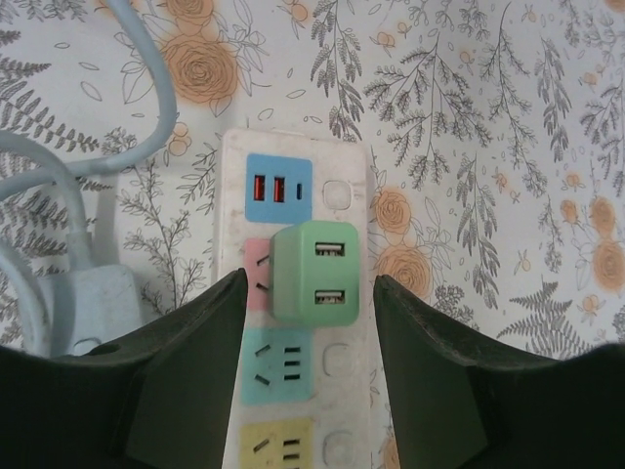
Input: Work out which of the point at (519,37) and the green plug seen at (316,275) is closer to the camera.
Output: the green plug seen at (316,275)
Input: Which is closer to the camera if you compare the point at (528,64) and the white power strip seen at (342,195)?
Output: the white power strip seen at (342,195)
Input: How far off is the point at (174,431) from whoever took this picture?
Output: 7.5 cm
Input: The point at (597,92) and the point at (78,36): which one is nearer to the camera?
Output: the point at (78,36)
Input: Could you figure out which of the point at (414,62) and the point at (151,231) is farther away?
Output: the point at (414,62)
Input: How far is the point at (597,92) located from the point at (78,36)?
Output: 39.6 cm
